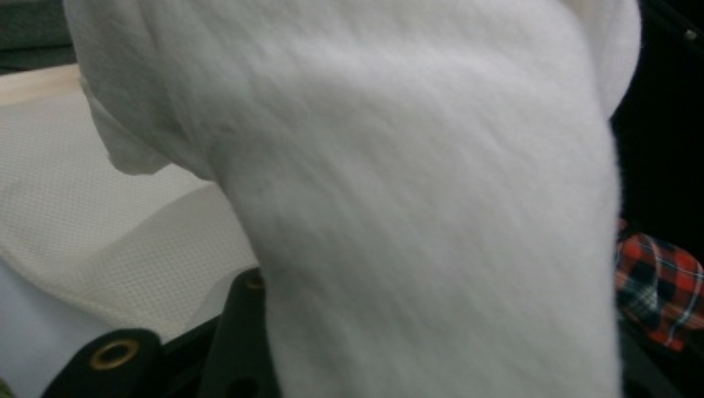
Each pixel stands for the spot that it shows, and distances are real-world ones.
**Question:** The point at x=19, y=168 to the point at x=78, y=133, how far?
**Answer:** 6.2 centimeters

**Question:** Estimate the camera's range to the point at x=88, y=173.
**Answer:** 34.6 centimeters

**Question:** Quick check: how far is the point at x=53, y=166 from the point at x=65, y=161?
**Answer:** 1.1 centimeters

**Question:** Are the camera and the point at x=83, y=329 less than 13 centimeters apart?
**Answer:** No

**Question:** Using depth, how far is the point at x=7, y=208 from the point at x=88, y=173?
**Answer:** 6.6 centimeters

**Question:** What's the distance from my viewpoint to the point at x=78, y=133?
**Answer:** 36.3 centimeters

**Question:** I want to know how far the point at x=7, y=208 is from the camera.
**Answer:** 29.9 centimeters

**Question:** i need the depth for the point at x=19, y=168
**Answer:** 32.0 centimeters

